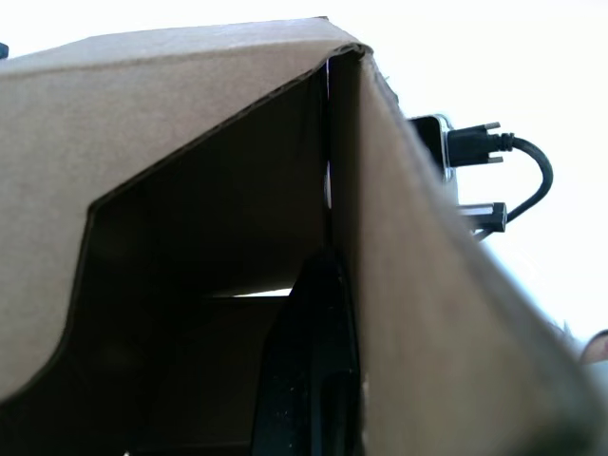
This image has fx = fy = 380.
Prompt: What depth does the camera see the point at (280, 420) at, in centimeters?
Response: About 7.2 cm from the camera.

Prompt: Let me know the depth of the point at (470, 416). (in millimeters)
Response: 35 mm from the camera.

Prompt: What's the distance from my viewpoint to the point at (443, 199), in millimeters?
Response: The depth is 45 mm.

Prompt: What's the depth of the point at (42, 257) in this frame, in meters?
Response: Around 0.072 m.

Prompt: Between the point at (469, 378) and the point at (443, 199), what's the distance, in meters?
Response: Close to 0.020 m.

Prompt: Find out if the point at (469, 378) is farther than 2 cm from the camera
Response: Yep.

